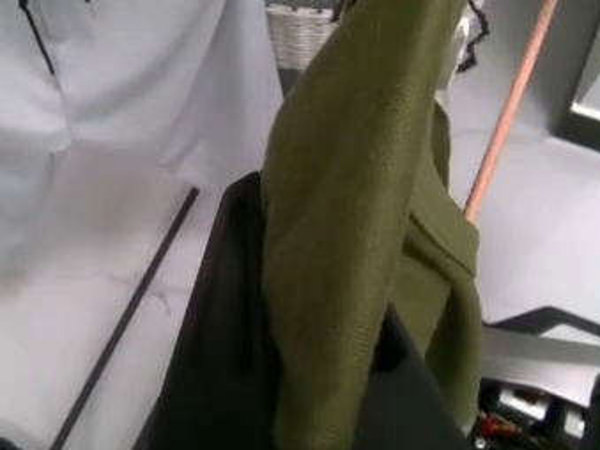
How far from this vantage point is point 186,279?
1176 mm

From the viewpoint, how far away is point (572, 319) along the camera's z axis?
36.49 inches

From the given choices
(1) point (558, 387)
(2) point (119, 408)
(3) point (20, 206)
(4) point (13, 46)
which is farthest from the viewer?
(2) point (119, 408)

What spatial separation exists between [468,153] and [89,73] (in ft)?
3.151

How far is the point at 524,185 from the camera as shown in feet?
4.223

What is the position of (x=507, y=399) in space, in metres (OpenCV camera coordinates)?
(0.311, 0.265, 0.926)

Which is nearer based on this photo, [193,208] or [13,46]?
[13,46]

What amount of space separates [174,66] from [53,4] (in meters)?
0.137

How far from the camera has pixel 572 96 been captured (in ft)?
4.304

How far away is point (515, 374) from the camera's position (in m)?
0.855

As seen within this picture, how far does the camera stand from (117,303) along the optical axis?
1.160 metres

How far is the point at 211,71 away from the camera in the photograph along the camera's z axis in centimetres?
67.0

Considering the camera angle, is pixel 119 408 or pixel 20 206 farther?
pixel 119 408

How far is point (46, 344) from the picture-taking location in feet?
3.685

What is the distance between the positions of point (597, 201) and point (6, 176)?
113.9 centimetres

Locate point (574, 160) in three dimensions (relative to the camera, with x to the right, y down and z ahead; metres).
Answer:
(0.584, -0.141, 1.311)

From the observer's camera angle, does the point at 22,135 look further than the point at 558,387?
No

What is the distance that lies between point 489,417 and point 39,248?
0.943m

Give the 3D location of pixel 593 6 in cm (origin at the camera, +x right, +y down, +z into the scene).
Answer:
(71.8, -54.1, 149.1)

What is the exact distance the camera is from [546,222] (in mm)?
1245

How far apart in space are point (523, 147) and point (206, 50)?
36.99 inches

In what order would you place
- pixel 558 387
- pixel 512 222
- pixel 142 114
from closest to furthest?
pixel 142 114 < pixel 558 387 < pixel 512 222

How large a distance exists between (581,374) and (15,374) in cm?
99.1
